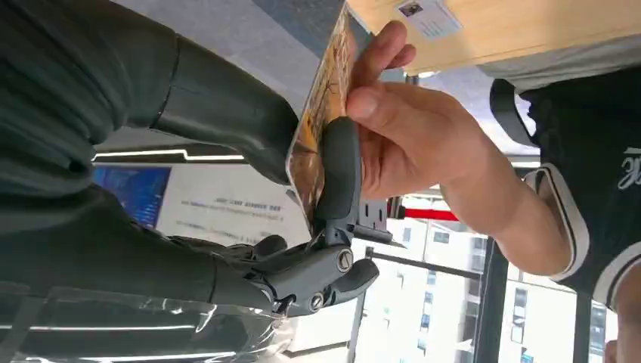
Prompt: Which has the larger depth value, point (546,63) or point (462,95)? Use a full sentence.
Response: Depth comparison of point (546,63) and point (462,95): the farther is point (462,95).

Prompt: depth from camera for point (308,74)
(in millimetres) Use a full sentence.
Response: The estimated depth of point (308,74) from the camera is 2296 mm.

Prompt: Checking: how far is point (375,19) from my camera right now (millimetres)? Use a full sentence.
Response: From the viewpoint of this photo, point (375,19) is 454 mm away.

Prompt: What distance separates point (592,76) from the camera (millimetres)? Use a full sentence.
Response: Measured from the camera, point (592,76) is 654 mm away.

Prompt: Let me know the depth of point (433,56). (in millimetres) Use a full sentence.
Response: Seen from the camera, point (433,56) lies at a depth of 514 mm.

